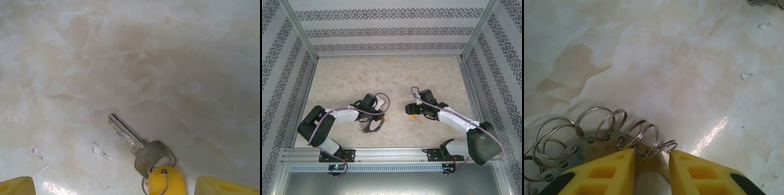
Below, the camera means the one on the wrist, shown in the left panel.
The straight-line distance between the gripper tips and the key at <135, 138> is 6 centimetres.
